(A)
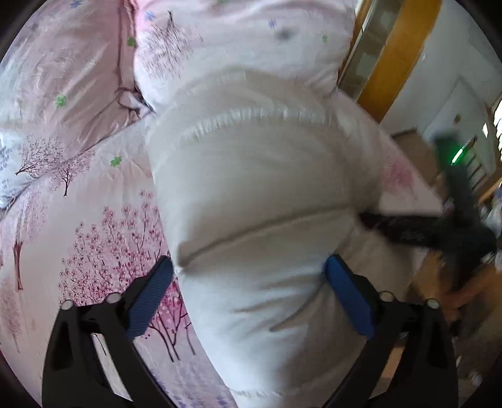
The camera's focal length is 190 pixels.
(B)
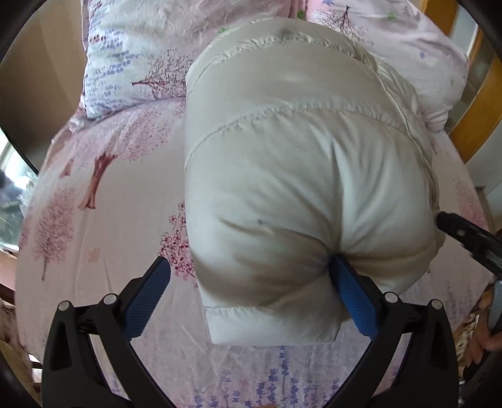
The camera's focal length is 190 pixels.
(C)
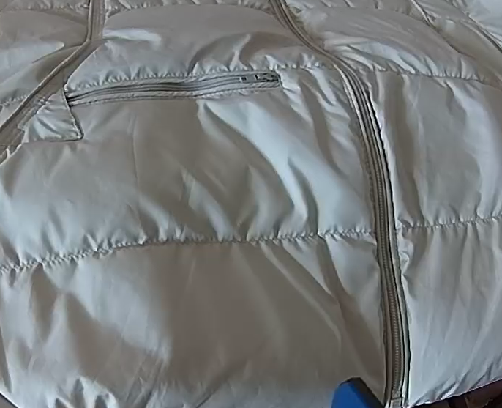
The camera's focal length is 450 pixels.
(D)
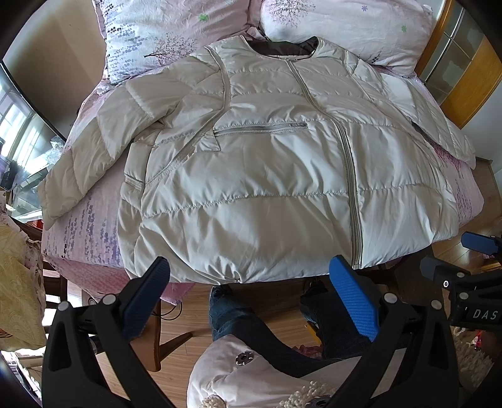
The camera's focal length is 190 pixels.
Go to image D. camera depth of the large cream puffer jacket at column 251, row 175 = 20.9 cm
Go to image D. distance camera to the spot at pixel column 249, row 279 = 18.1 cm
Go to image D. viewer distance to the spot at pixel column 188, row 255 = 18.8 cm
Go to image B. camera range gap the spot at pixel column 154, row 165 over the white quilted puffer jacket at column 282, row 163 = 15.2 cm
